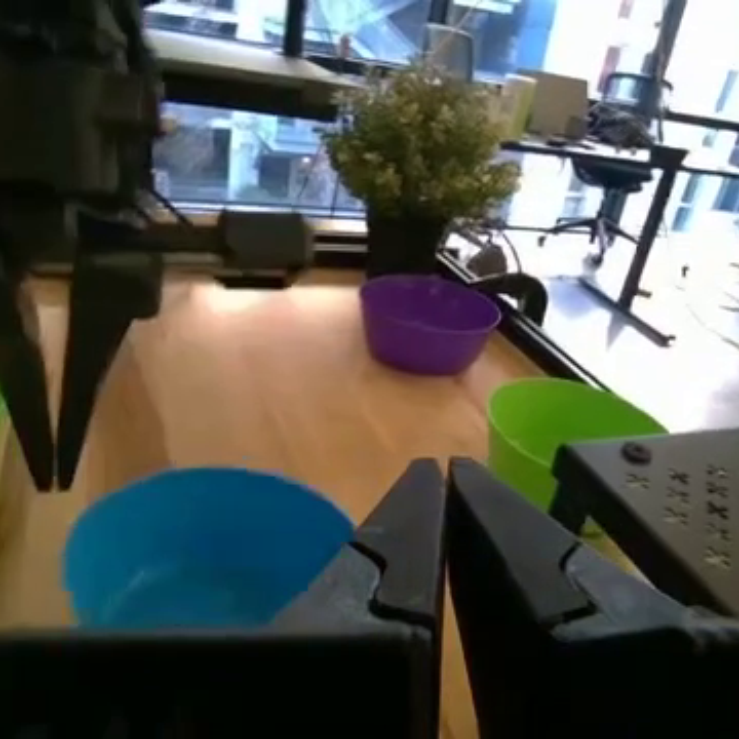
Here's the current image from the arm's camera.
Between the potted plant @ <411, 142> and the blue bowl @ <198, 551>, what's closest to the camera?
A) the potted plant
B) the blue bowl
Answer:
B) the blue bowl
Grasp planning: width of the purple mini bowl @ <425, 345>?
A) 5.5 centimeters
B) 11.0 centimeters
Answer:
B) 11.0 centimeters
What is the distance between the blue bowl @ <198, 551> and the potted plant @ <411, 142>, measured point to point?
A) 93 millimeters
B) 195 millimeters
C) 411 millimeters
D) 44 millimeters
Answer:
C) 411 millimeters
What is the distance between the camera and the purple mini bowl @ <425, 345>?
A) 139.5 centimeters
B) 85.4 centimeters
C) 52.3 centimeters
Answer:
C) 52.3 centimeters
